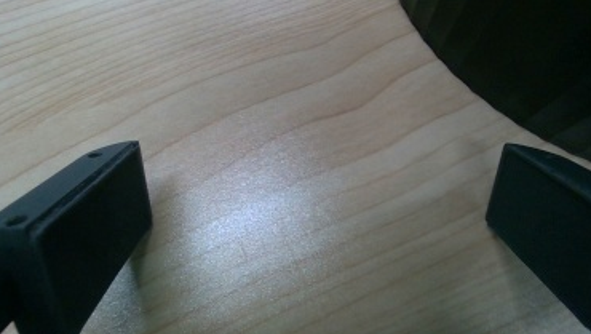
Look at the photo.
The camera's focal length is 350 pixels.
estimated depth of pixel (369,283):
9.2 centimetres.
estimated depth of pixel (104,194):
6.9 centimetres.
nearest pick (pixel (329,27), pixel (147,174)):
Pixel (147,174).
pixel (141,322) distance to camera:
8.8 centimetres.
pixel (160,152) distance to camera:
10.4 centimetres.
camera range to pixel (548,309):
9.0 centimetres.
